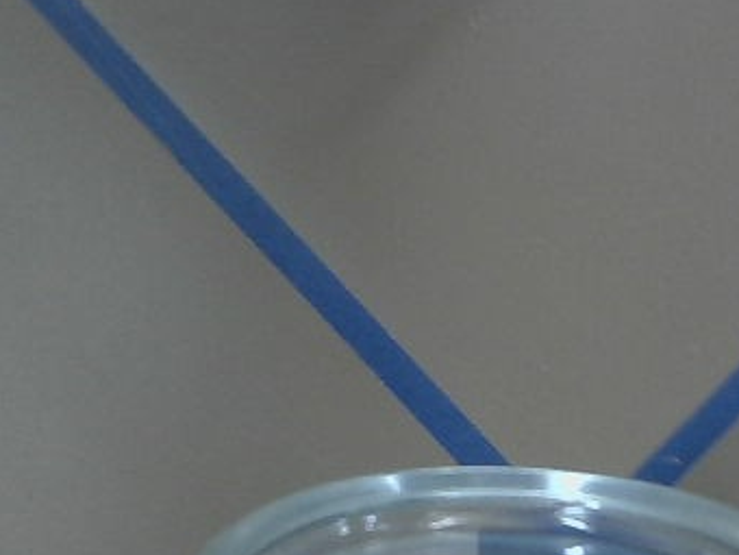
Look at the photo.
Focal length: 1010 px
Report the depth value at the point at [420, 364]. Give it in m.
Roughly 0.269m
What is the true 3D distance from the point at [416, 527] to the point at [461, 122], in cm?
Roughly 14.8cm
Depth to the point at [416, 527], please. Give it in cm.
Roughly 15.0cm
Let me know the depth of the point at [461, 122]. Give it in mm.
Roughly 274mm
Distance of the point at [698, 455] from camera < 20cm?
No
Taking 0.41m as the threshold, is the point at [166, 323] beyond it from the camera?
No
